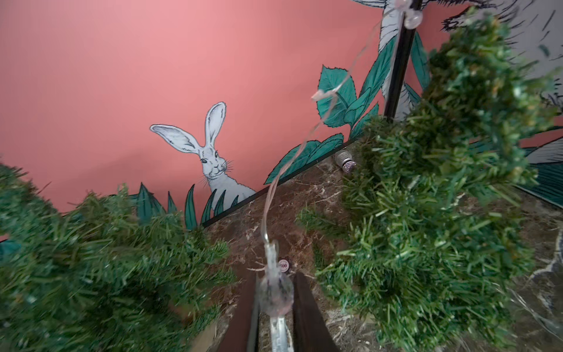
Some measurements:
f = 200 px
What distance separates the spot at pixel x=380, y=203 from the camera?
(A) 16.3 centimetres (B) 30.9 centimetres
A
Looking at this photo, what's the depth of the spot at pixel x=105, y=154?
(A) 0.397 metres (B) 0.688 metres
A
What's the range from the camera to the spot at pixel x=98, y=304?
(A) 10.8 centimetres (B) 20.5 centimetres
B
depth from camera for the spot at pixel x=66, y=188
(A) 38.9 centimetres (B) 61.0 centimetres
A
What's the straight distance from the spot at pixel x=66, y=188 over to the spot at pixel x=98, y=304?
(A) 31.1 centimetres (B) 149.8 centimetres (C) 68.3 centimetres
A
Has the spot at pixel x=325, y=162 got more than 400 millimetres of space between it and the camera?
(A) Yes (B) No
A
